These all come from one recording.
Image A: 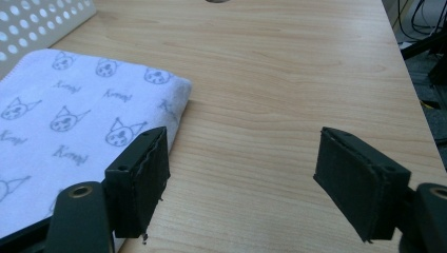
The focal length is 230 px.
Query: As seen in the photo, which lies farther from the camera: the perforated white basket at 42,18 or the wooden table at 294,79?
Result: the perforated white basket
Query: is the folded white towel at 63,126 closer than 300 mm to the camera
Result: yes
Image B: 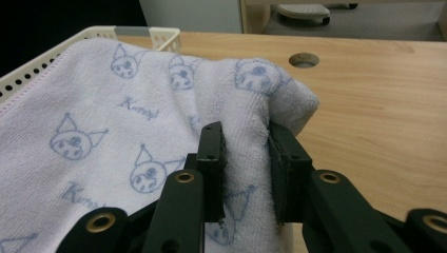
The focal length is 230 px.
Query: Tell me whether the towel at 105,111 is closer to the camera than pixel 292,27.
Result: yes
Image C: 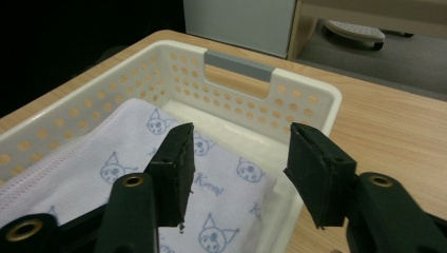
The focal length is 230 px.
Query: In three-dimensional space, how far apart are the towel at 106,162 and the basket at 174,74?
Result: about 136 mm
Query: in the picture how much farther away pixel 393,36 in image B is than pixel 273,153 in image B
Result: about 1329 mm
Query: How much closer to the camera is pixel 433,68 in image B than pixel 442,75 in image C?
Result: 965 mm
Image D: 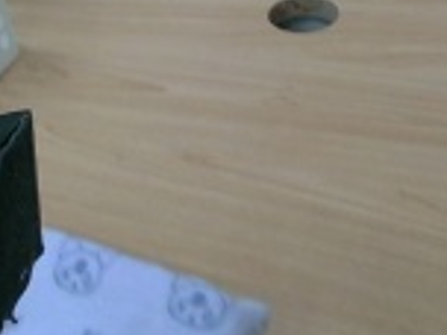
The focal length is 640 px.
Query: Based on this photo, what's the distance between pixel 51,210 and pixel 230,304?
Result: about 131 mm
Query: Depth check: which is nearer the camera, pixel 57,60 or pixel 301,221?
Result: pixel 301,221
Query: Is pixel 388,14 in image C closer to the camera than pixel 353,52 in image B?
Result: no
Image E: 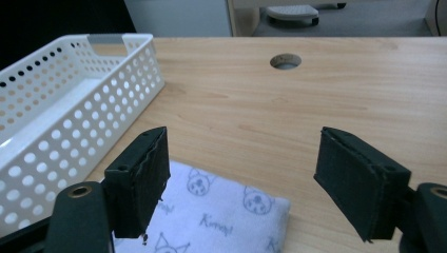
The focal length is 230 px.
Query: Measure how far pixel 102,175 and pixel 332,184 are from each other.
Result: about 261 mm
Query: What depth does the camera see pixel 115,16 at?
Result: about 1289 mm
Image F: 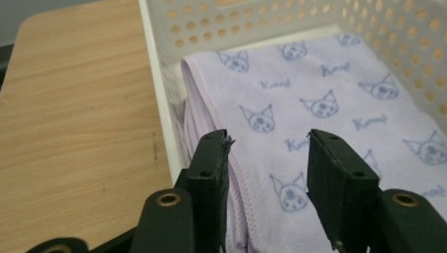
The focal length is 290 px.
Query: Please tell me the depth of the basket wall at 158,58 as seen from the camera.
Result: about 194 mm
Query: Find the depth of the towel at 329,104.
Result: about 217 mm
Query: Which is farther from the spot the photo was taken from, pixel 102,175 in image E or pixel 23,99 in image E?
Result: pixel 23,99 in image E
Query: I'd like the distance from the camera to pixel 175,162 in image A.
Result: about 176 mm
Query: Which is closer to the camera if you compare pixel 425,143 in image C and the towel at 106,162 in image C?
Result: the towel at 106,162 in image C
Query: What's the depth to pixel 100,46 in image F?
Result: about 348 mm
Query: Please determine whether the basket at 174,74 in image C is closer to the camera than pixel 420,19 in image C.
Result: yes
